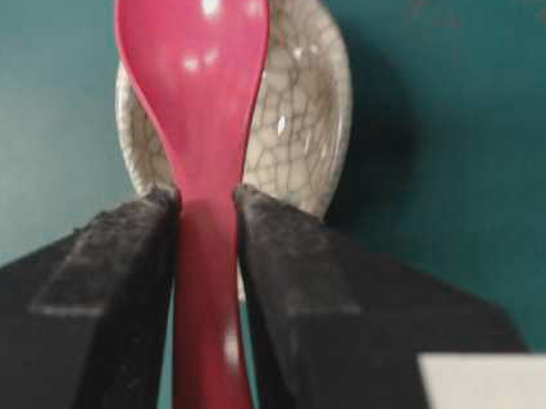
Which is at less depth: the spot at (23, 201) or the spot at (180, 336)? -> The spot at (180, 336).
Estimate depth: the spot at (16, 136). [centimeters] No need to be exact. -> ~26 centimeters.
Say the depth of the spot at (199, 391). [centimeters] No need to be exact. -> ~14 centimeters.
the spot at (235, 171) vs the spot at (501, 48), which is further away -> The spot at (501, 48).
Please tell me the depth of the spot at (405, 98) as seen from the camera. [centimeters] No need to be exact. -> ~24 centimeters.
